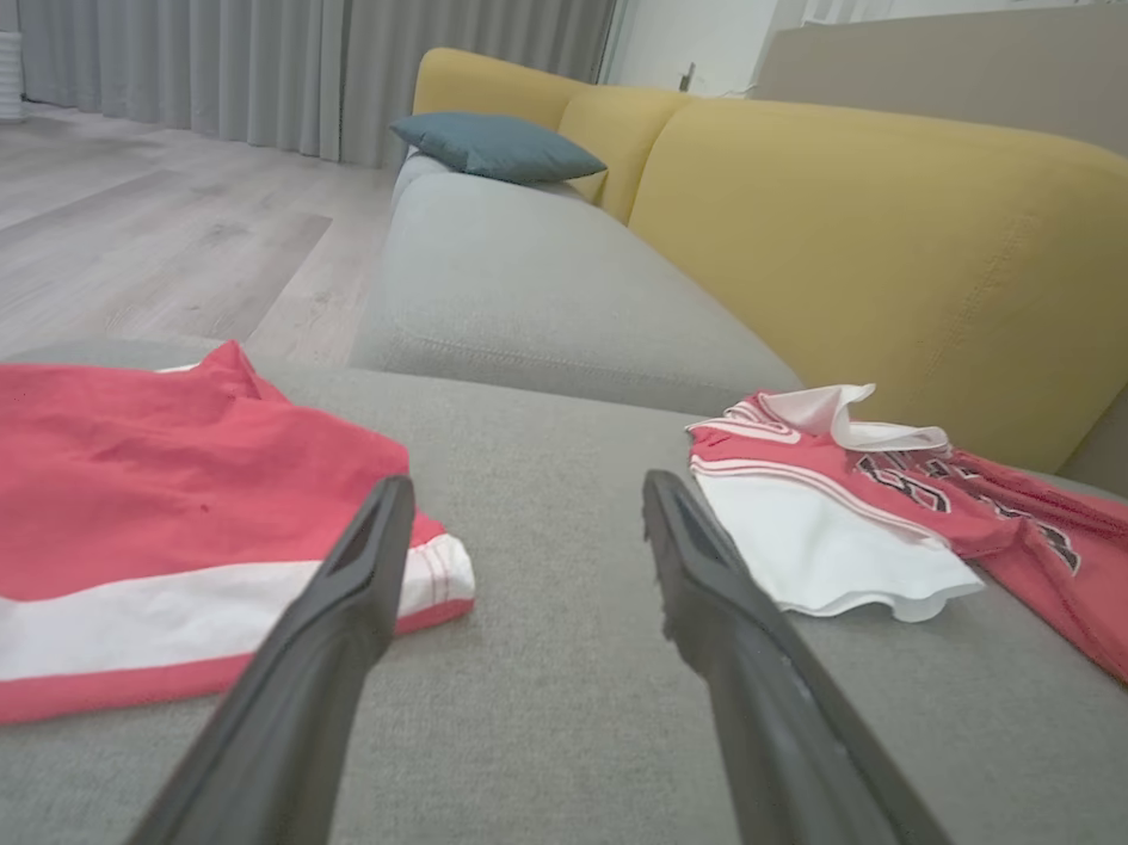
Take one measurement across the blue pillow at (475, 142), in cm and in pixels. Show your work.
True size ≈ 65.0 cm
Edges: (392, 126), (605, 167)
Size in the image = sqrt((605 - 392)^2 + (167 - 126)^2) = 217 px
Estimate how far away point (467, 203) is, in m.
1.115
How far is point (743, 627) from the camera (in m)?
0.071
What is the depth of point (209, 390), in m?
0.275
